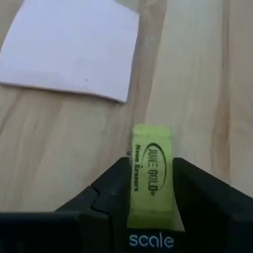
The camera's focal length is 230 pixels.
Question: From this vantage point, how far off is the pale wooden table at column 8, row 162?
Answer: 0.109 m

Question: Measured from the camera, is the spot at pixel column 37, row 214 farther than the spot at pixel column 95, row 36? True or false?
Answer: false

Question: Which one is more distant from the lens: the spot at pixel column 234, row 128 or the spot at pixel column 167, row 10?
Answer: the spot at pixel column 167, row 10

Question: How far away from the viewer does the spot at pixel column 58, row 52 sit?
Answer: 0.132 m

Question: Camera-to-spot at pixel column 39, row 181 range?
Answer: 0.106 m

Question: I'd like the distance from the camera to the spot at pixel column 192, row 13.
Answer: 0.165 m

